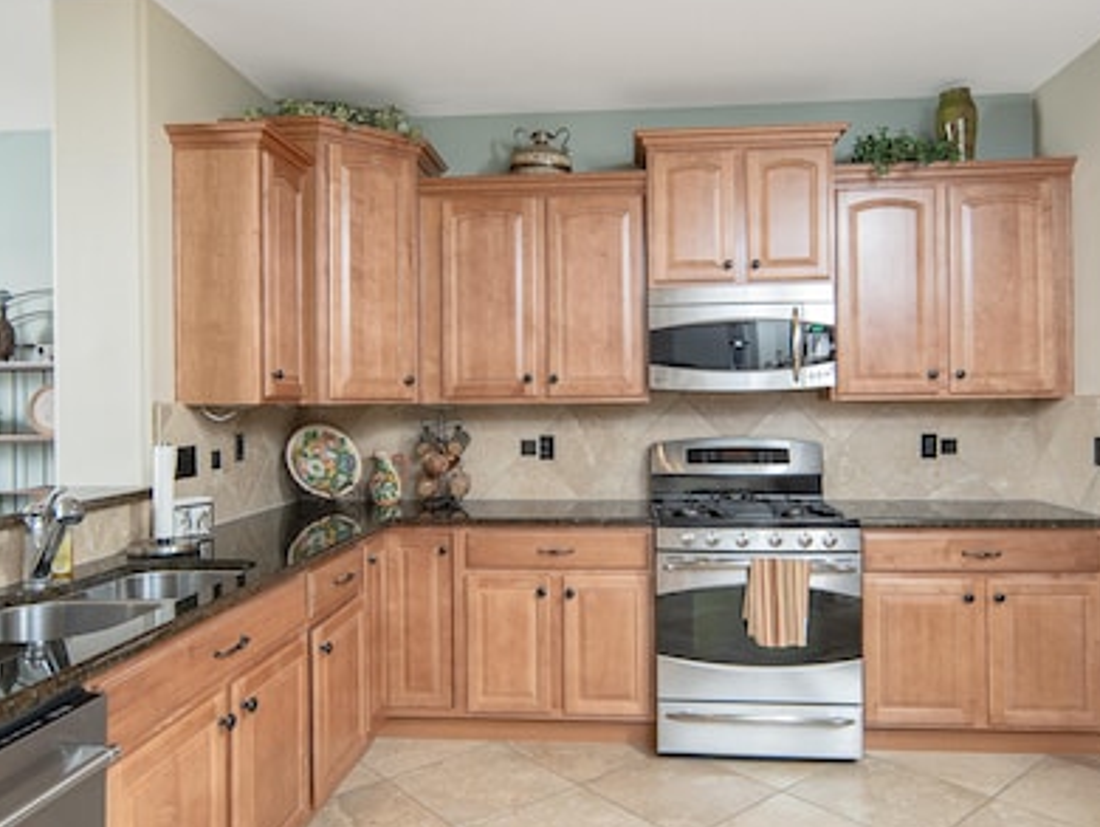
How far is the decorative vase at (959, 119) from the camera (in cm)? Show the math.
Edge pixels: (960, 86), (960, 161)
Actual span ~ 30.2 cm
Apparent span = 161 - 86 = 75 px
Focal length ~ 800 px
Distance = focal length * actual span / apparent span = 800 * 30.2 / 75 = 322.1 cm
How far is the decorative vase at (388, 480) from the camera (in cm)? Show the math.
Edge pixels: (384, 451), (384, 509)
Actual span ~ 23.8 cm
Apparent span = 509 - 451 = 58 px
Distance = focal length * actual span / apparent span = 800 * 23.8 / 58 = 328.3 cm
